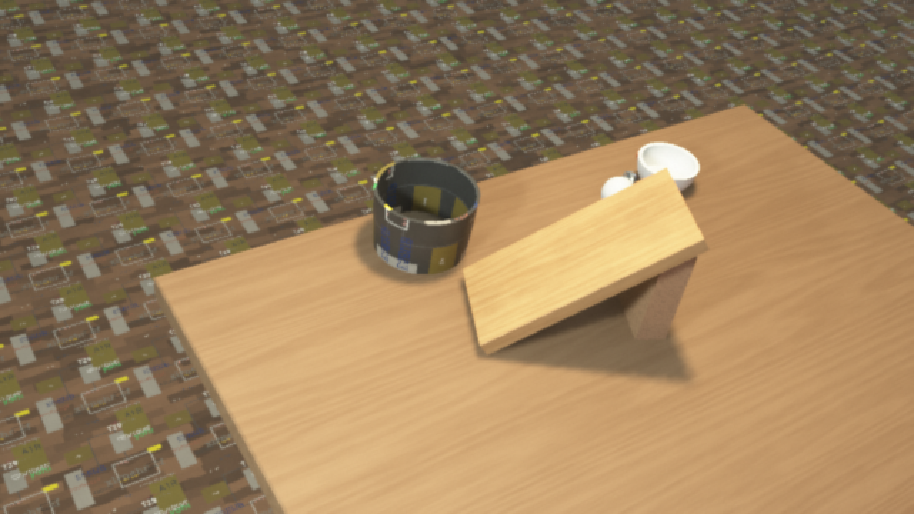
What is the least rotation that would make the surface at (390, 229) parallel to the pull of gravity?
4 degrees
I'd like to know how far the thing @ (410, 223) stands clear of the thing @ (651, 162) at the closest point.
9.2 inches
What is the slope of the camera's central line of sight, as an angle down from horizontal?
41 degrees
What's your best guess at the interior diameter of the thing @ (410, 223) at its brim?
3.9 inches
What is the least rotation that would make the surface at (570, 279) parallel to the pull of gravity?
54 degrees
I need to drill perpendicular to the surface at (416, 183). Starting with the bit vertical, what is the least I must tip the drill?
87 degrees
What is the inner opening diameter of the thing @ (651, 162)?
2.5 inches
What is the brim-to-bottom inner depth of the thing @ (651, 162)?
1.0 inches
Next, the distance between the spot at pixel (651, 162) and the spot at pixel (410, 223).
14.6 inches
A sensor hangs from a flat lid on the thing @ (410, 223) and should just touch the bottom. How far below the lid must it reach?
2.6 inches
